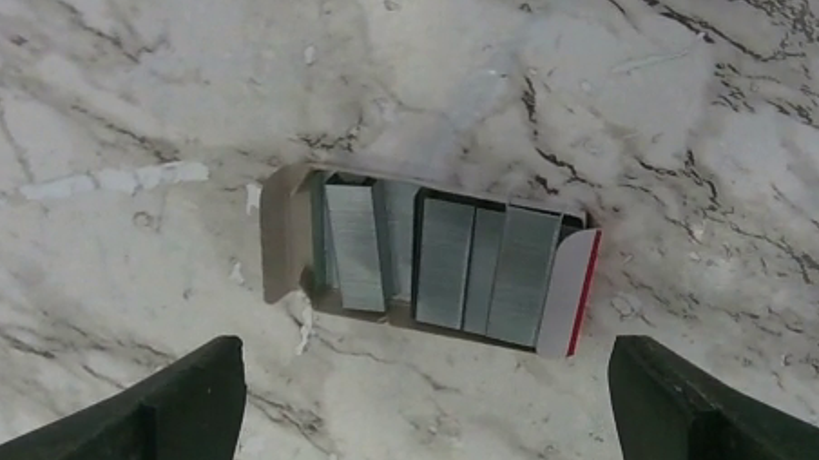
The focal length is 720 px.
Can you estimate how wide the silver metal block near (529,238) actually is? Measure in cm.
1.2 cm
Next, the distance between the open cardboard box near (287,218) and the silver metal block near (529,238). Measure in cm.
6.2 cm
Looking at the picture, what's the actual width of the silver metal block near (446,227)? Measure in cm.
1.2 cm
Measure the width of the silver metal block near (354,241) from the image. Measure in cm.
1.3 cm
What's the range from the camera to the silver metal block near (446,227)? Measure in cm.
17.3 cm
